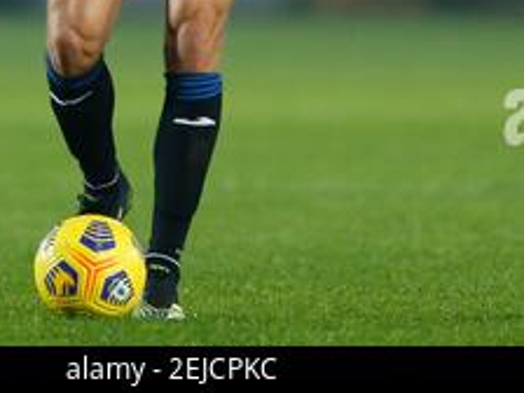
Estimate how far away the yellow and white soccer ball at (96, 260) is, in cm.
1022.7
